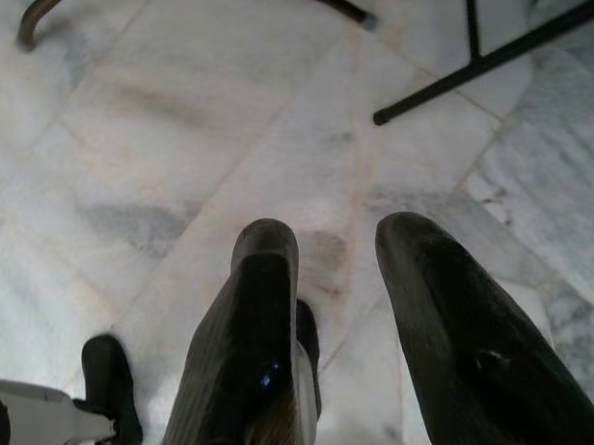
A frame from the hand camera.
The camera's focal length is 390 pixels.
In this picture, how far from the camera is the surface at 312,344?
61.2 cm
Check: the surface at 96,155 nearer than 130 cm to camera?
Yes
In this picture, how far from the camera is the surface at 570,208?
62.6 cm
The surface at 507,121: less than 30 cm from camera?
No
